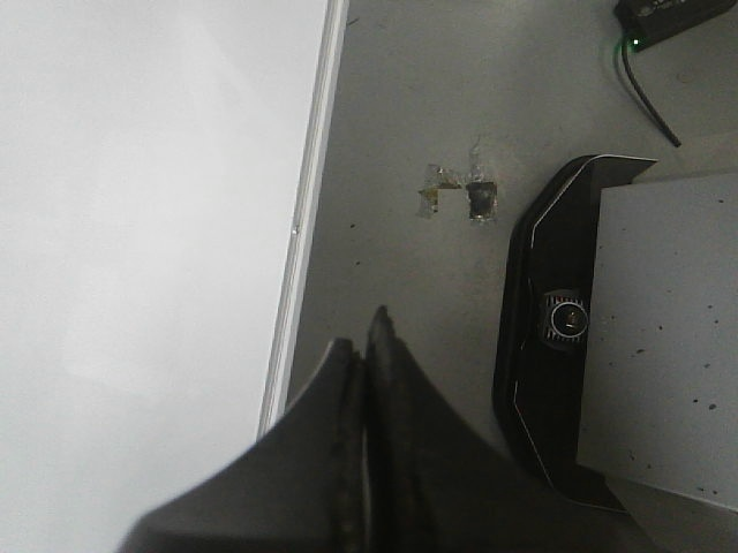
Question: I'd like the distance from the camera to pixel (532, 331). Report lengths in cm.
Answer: From the viewpoint of this photo, pixel (532, 331) is 88cm away.

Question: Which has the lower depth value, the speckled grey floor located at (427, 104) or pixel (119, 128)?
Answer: Out of the speckled grey floor located at (427, 104) and pixel (119, 128), closest to the camera is pixel (119, 128).

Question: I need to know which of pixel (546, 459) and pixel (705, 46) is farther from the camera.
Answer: Given pixel (546, 459) and pixel (705, 46), the farther one from the lens is pixel (705, 46).

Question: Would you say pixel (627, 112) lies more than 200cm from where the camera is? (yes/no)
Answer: No

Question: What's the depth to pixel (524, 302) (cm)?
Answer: The distance from the camera to pixel (524, 302) is 91cm.

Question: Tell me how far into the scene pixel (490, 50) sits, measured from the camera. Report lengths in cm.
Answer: Pixel (490, 50) lies at roughly 104cm from the camera.

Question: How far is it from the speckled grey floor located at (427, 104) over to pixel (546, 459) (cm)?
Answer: The estimated distance from pixel (546, 459) to the speckled grey floor located at (427, 104) is 63cm.

